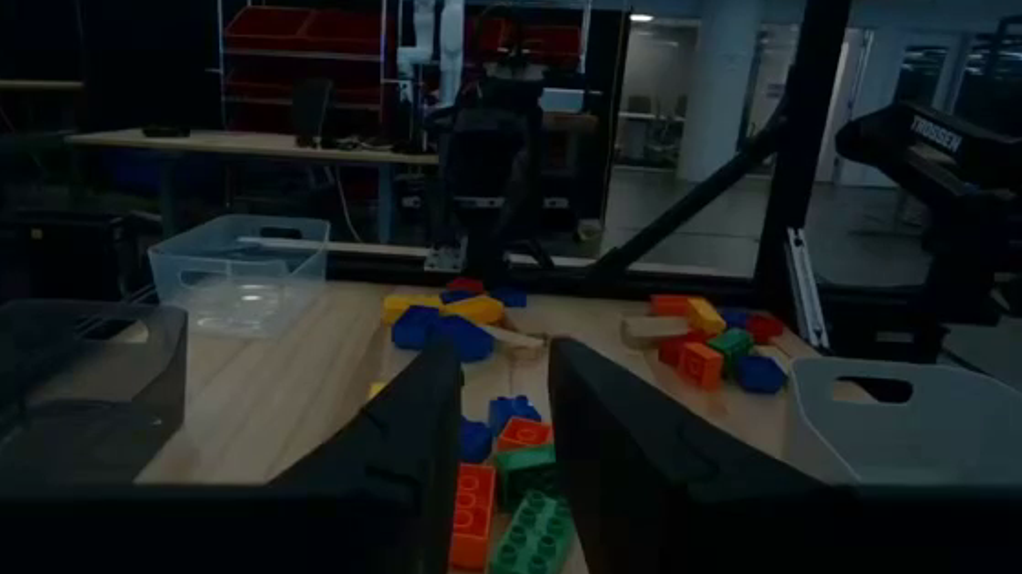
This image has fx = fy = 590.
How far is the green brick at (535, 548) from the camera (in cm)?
30.4
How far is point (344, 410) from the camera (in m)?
0.474
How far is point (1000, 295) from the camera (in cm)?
75.6
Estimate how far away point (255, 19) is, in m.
3.015
